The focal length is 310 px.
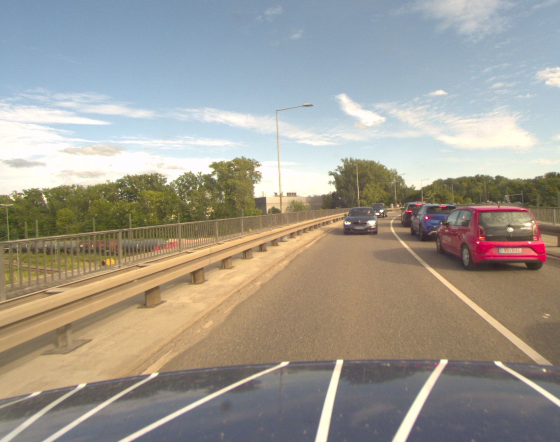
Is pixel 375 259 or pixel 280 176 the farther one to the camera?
pixel 280 176

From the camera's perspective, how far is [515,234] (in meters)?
5.56

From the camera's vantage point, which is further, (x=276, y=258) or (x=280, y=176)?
(x=280, y=176)

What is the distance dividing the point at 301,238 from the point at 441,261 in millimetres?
7561

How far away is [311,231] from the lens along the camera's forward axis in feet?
57.5

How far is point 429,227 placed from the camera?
439 inches

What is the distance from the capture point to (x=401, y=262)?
8312 mm

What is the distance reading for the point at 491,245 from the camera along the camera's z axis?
5.76 metres

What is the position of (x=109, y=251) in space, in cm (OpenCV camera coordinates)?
(-381, 69, 810)

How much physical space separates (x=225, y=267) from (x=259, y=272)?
82 cm

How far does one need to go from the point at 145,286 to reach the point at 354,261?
19.5 ft

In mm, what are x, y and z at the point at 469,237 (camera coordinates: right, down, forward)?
(4208, 389, 6221)

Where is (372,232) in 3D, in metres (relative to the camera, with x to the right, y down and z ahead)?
(5.08, 0.62, 16.17)

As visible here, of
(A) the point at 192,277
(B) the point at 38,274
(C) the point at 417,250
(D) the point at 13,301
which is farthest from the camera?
(C) the point at 417,250

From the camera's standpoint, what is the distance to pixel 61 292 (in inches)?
287

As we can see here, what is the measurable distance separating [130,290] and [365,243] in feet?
33.1

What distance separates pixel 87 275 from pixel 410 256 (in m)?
8.82

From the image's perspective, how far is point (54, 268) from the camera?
6855 mm

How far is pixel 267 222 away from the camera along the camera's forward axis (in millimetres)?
18650

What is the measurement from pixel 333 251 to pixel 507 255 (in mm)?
5807

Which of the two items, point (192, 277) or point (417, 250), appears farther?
point (417, 250)

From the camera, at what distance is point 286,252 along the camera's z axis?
1064 centimetres

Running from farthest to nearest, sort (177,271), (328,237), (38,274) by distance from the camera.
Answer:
(328,237), (38,274), (177,271)
